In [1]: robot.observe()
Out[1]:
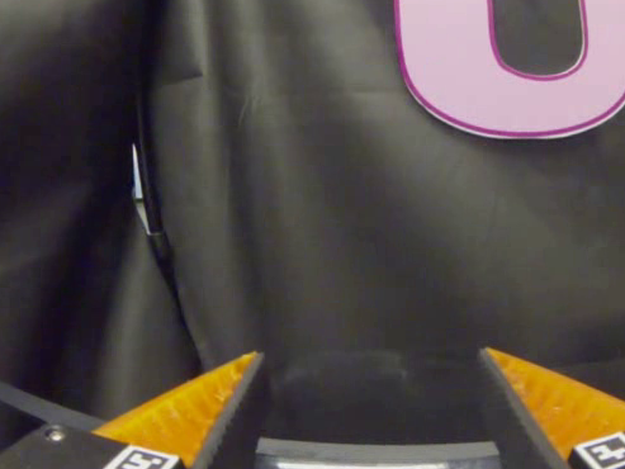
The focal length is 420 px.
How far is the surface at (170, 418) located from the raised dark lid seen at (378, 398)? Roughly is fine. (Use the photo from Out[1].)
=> About 11 inches.
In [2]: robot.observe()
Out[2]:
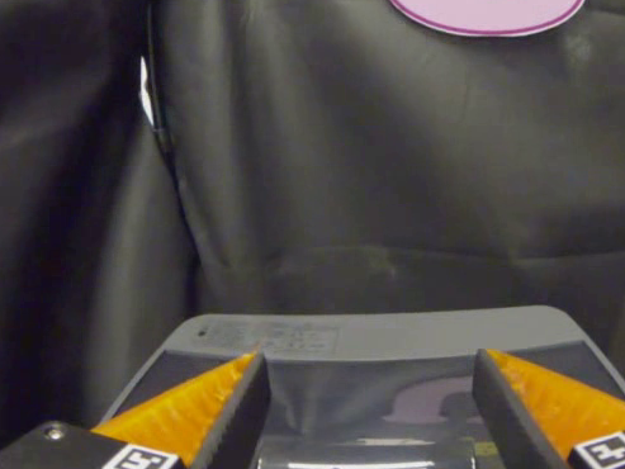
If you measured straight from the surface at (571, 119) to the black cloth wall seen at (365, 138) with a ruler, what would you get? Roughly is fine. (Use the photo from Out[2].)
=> Just about 11 inches.
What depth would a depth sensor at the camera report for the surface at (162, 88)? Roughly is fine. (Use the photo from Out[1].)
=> I'd say 12 inches.
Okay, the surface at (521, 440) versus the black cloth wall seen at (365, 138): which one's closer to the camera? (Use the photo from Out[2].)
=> Going with the surface at (521, 440).
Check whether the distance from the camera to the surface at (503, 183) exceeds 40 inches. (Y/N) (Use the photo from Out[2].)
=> N
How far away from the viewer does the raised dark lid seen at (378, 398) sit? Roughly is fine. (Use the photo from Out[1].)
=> Its depth is about 14 inches.
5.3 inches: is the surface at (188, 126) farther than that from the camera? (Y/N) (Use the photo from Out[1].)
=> Y
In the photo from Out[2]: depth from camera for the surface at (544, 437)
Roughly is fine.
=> Close to 3 inches.
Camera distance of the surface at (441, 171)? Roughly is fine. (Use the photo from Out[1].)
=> Depth: 12 inches.
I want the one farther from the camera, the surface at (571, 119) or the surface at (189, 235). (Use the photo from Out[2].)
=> The surface at (189, 235) lies farther out.
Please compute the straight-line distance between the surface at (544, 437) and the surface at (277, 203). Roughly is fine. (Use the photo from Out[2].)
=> That's roughly 20 inches.
